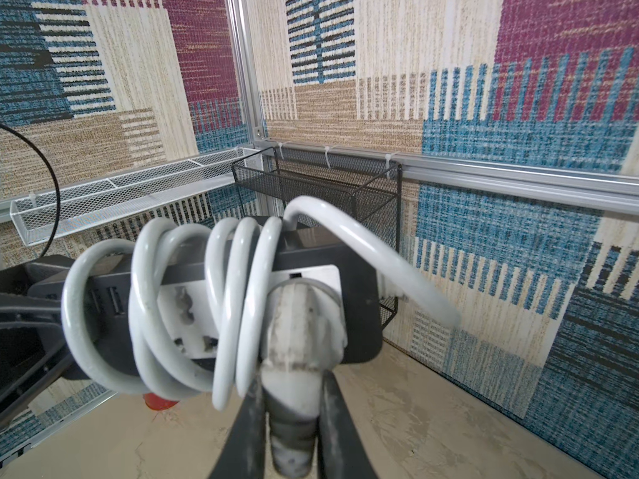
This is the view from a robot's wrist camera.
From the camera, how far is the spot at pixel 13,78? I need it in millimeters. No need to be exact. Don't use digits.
three hundred eighty-three millimetres
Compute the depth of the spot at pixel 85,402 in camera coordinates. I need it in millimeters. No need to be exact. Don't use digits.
five hundred eighty-four millimetres
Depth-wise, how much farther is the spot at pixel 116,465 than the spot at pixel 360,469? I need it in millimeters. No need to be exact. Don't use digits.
three hundred ninety-one millimetres
